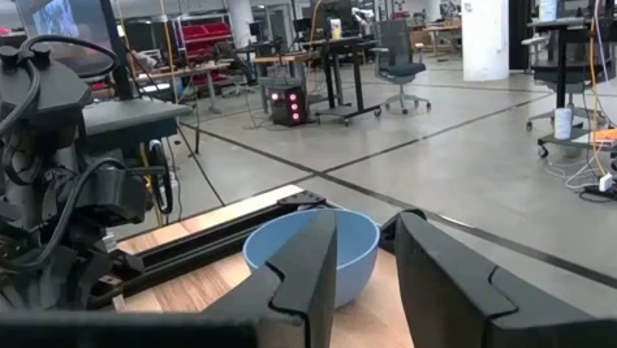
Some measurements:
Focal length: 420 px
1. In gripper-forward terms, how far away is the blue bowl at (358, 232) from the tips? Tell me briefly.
Around 33.2 centimetres to go.
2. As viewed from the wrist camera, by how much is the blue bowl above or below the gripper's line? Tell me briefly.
Approximately 19.9 centimetres down.
